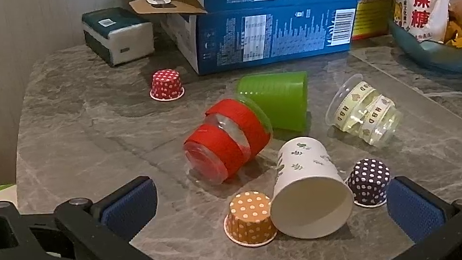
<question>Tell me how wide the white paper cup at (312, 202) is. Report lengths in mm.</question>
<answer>Side to side, the width of the white paper cup at (312, 202) is about 64 mm.</answer>
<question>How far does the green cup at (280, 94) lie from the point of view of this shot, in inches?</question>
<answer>From the lens, the green cup at (280, 94) is about 16 in away.</answer>
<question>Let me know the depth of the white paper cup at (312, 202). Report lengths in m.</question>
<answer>The z-distance from the camera to the white paper cup at (312, 202) is 0.28 m.</answer>
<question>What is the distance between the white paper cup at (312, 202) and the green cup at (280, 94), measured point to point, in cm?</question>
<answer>In the real scene, the white paper cup at (312, 202) and the green cup at (280, 94) are separated by 15 cm, point to point.</answer>
